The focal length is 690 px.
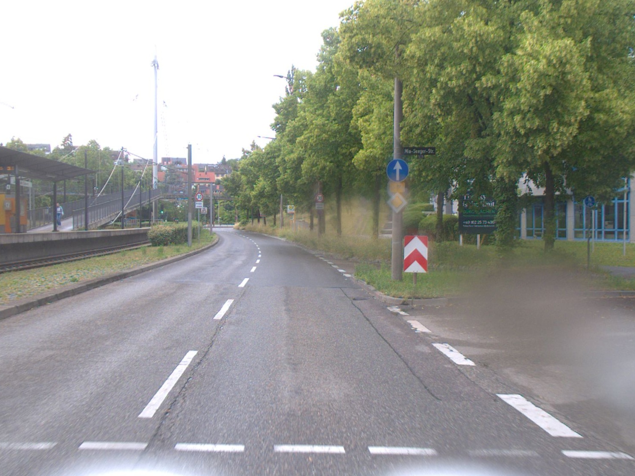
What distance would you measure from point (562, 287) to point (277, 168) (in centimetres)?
3644

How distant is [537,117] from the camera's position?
13.9 meters

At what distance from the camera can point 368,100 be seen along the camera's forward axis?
102 ft

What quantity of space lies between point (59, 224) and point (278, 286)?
32.6 m

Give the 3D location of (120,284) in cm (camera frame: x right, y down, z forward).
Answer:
(-513, 116, 1791)

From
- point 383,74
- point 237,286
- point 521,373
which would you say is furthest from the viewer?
point 237,286

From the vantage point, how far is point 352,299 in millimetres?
16006

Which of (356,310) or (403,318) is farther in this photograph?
(356,310)

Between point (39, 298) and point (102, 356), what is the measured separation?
5491 millimetres

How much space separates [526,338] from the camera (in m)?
10.6

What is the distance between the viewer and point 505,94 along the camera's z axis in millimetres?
14778

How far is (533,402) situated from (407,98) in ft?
38.7

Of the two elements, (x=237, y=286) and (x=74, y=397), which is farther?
(x=237, y=286)

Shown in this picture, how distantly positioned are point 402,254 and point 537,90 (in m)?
4.17

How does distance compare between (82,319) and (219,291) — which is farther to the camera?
(219,291)

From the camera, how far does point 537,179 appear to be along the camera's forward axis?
28.6 meters

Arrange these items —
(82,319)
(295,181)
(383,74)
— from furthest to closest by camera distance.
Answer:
(295,181), (383,74), (82,319)

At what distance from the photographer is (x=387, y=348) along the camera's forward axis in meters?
9.50

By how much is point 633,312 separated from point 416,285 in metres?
4.93

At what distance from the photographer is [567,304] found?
49.8 feet

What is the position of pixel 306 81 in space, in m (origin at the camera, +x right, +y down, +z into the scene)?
(-0.68, -9.38, 43.42)

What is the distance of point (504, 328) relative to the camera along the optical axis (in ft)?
37.9

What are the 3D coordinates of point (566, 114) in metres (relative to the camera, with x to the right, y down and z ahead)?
(4.95, -2.34, 13.80)
